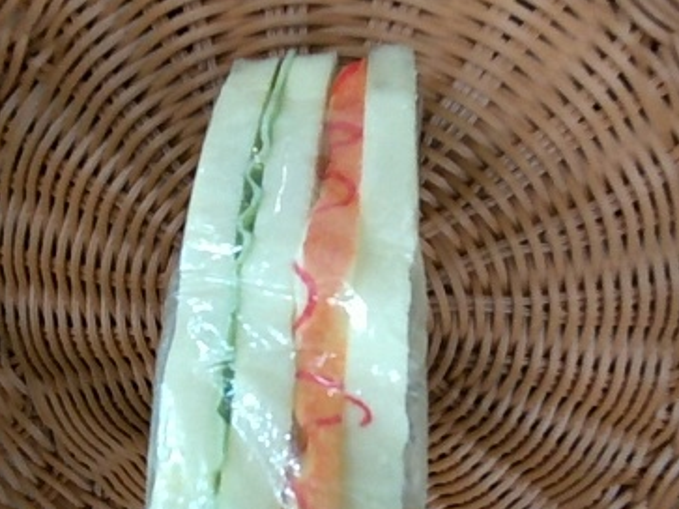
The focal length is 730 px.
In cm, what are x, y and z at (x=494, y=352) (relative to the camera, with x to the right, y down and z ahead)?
(4.6, 3.0, 21.9)

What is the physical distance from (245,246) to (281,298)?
14mm

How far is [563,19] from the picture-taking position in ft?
0.616

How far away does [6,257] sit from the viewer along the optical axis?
21.9cm

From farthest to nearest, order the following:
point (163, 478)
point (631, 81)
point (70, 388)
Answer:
point (70, 388) → point (631, 81) → point (163, 478)

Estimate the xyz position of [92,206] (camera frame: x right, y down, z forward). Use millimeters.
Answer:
(-72, -14, 211)

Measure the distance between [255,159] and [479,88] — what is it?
6.9 centimetres

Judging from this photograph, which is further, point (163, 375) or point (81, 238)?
point (81, 238)

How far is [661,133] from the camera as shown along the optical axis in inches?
7.71

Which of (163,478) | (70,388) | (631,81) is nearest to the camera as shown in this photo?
(163,478)

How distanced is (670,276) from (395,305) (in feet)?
0.335

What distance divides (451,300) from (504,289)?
0.051ft

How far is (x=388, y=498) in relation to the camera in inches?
5.31

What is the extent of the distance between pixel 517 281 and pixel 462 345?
25mm

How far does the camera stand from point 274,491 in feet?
0.428

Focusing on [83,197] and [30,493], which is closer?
[83,197]

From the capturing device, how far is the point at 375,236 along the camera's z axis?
0.485 feet

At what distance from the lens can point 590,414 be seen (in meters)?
0.220

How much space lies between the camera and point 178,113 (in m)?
0.200

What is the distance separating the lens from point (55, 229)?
0.705ft

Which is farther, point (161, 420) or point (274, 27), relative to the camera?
point (274, 27)

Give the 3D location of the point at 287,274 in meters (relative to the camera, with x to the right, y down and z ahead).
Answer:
(-0.010, 0.004, 0.143)

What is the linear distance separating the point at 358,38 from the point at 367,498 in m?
0.118
